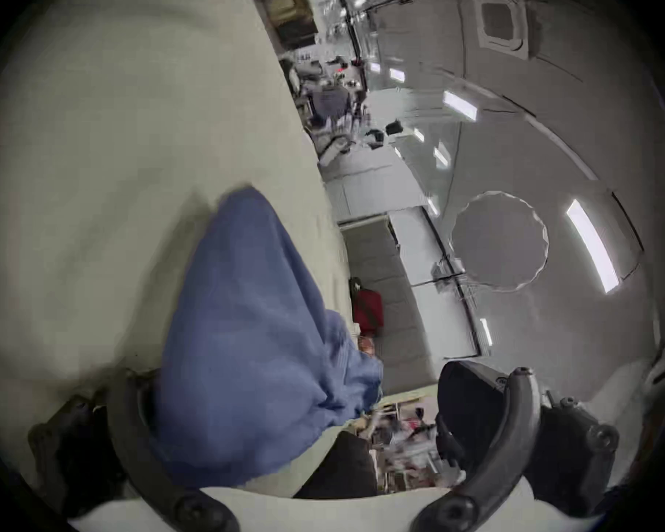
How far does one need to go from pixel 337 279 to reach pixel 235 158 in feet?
1.831

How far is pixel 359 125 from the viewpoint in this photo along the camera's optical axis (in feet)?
6.700

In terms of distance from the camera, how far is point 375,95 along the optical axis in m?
4.332

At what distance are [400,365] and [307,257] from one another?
2.855 ft

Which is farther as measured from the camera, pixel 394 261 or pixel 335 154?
pixel 335 154

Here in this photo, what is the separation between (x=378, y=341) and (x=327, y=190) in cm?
289.8

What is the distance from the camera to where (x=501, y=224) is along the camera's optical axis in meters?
1.293

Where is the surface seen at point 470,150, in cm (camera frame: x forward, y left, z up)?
(516.1, -454.0, 374.0)

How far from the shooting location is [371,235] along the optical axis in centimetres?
140.8

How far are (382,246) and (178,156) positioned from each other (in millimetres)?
1319

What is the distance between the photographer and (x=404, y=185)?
310.1 cm

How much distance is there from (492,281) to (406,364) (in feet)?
3.265

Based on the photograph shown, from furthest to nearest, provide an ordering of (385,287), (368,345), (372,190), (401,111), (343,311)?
(401,111)
(372,190)
(385,287)
(368,345)
(343,311)

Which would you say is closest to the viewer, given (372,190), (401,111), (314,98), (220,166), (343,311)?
(220,166)

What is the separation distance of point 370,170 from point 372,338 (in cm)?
315.8

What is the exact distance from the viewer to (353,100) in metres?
2.149

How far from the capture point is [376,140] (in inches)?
87.21

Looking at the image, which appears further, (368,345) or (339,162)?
(339,162)

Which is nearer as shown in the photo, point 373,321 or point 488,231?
point 373,321

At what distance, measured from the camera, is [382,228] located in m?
1.423

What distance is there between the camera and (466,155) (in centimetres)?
546.6

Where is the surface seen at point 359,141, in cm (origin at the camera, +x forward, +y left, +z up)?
(223.2, -33.5, 150.5)

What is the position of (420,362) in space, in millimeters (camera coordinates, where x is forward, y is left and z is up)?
(921, -443, -488)
